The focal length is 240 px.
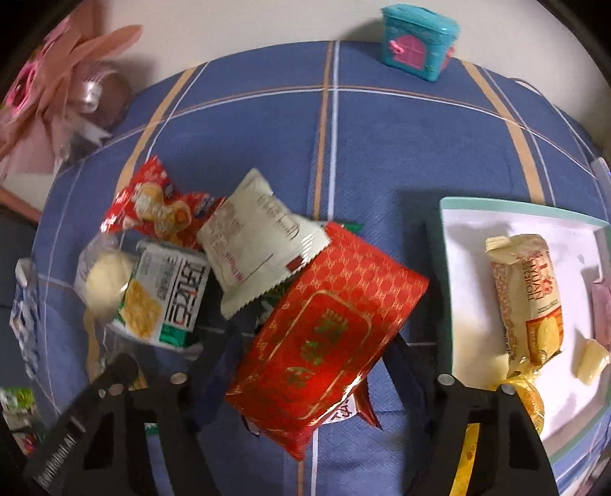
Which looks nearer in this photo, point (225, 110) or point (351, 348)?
point (351, 348)

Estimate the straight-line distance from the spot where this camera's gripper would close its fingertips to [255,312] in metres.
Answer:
0.04

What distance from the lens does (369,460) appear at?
0.371 feet

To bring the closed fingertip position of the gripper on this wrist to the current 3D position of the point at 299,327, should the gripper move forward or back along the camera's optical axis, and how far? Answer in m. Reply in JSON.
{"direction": "back", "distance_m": 0.027}

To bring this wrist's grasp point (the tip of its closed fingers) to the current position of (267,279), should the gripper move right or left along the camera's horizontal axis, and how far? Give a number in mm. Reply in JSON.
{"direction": "left", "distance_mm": 21}

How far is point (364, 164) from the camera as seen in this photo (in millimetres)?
156

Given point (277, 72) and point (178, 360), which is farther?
point (277, 72)

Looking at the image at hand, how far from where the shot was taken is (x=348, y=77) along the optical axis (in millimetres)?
182

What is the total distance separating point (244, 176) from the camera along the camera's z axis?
15.2cm

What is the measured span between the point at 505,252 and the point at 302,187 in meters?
0.14

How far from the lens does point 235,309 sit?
11.0 cm

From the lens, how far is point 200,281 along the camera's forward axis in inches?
5.21

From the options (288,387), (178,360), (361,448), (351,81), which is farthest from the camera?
(351,81)

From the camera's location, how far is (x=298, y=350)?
99 mm

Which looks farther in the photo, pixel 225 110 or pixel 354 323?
pixel 225 110

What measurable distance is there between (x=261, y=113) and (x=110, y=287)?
0.19m

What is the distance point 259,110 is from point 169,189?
112mm

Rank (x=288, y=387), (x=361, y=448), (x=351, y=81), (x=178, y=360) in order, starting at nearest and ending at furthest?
(x=288, y=387) → (x=361, y=448) → (x=178, y=360) → (x=351, y=81)

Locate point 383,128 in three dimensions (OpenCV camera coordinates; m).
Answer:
(0.061, -0.115, 0.161)

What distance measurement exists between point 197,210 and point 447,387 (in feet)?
0.58

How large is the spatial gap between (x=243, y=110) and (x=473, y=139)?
8.64 inches

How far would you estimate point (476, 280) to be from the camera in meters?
0.13

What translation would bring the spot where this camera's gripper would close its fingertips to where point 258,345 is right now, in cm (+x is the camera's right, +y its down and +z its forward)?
(-2.4, -0.1, -2.7)

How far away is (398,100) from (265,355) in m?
0.23

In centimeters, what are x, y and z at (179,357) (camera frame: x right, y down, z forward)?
(-9.4, 6.5, 14.3)

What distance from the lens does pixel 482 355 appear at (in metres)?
0.12

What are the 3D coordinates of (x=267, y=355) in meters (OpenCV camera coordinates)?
(-0.019, 0.040, 0.100)
